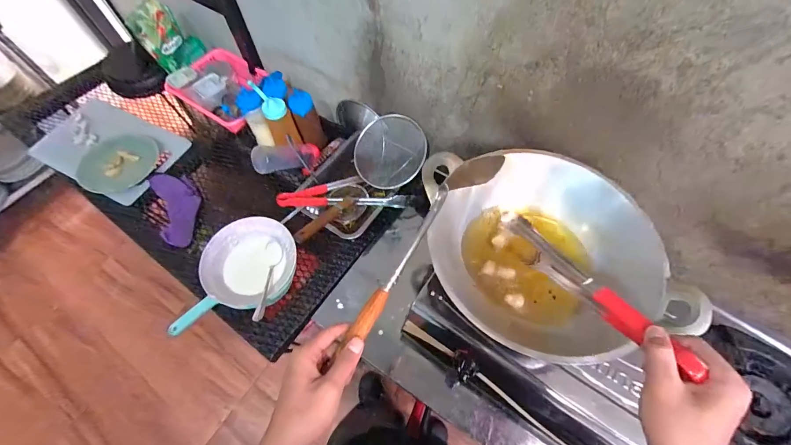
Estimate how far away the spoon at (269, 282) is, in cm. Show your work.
Opposite edges: (274, 241), (258, 321)
Actual size across the view ≈ 17.5 cm
Size in pixels = sqrt((274 - 258)^2 + (321 - 241)^2) = 82 px
Focal length ≈ 340 px
Depth = focal length * actual size / size in pixels = 340 * 17.5 / 82 = 72.6 cm
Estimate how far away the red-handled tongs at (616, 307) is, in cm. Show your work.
Opposite edges: (501, 220), (705, 381)
Actual size across the view ≈ 34.1 cm
Size in pixels = sqrt((705 - 501)^2 + (381 - 220)^2) = 260 px
Depth = focal length * actual size / size in pixels = 340 * 34.1 / 260 = 44.6 cm
